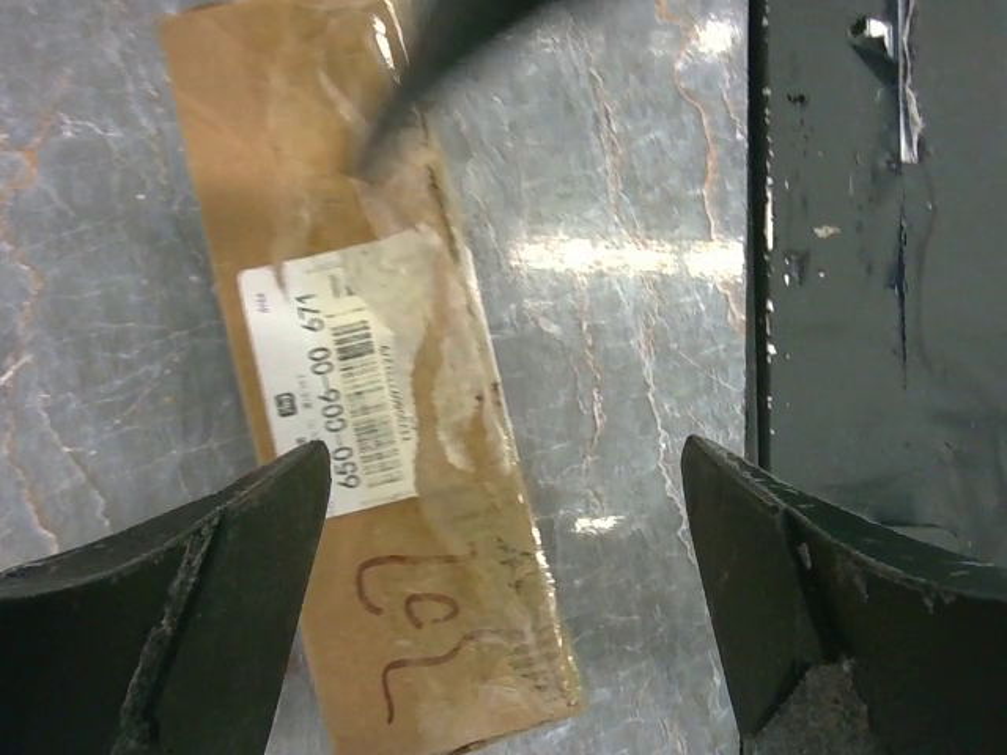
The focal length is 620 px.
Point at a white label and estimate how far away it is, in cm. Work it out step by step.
Pixel: (323, 349)
Opposite edges: (305, 260), (362, 508)
Apparent span = sqrt((362 - 305)^2 + (508 - 260)^2) = 254 px
True span: about 7.4 cm
Distance from the camera = focal length * true span / apparent span = 620 * 7.4 / 254 = 18.1 cm
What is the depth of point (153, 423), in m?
0.24
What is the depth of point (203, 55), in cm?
17.9
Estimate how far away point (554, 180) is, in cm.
26.1
